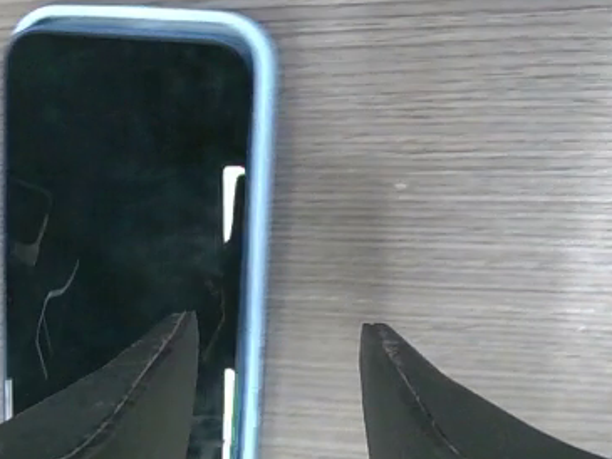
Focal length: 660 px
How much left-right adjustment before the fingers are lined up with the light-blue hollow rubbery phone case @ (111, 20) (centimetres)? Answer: left 4.5 centimetres
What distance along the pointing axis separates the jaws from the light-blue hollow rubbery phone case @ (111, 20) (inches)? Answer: 3.2 inches
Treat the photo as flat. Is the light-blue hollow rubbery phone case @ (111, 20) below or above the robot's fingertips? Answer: above
